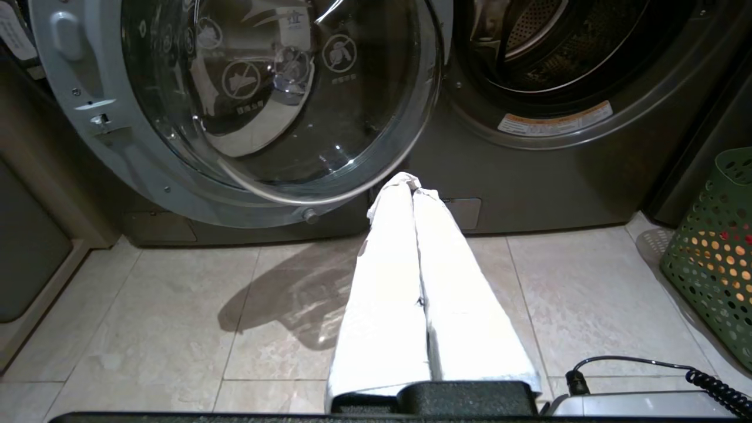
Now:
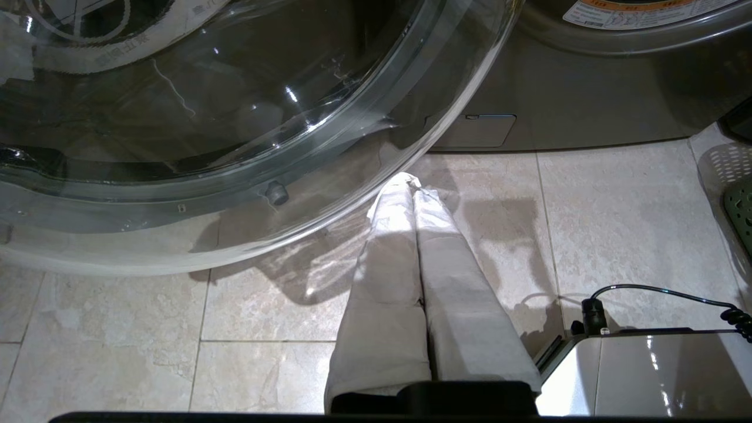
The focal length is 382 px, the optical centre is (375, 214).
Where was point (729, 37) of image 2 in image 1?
[608, 140]
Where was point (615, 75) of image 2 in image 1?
[544, 166]
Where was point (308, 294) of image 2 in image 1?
[320, 341]
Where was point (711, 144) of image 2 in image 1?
[643, 229]
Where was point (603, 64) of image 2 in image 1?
[532, 158]
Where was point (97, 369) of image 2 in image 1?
[127, 404]
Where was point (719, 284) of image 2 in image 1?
[673, 331]
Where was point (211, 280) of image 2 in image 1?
[238, 330]
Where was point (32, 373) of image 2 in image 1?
[68, 408]
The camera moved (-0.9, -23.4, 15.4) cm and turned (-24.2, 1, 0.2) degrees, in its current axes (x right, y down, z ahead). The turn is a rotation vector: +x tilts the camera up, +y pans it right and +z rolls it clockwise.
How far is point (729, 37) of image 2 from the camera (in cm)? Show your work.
Match in image 1: (608, 140)
Lens distortion: small
Without the rotation = (608, 140) rotated by (24.2, -1, -0.2) degrees = (644, -54)
Shift in y = -54 - 37 = -91 px
Pixels from centre = -54 - 214 = -268 px
Depth = (focal length * move down - pixels from centre * move ahead) / shift = (382 * (-23.4) - (-268) * 15.4) / (-91) = (-8938.8 - (-4127.2)) / (-91) = -4811.6 / (-91) = 52.9 cm
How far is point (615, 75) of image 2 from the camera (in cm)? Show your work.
Match in image 1: (544, 166)
Lens distortion: small
Without the rotation = (544, 166) rotated by (24.2, -1, -0.2) degrees = (562, -18)
Shift in y = -18 - 75 = -93 px
Pixels from centre = -18 - 214 = -232 px
Depth = (focal length * move down - pixels from centre * move ahead) / shift = (382 * (-23.4) - (-232) * 15.4) / (-93) = (-8938.8 - (-3572.8)) / (-93) = -5366 / (-93) = 57.7 cm
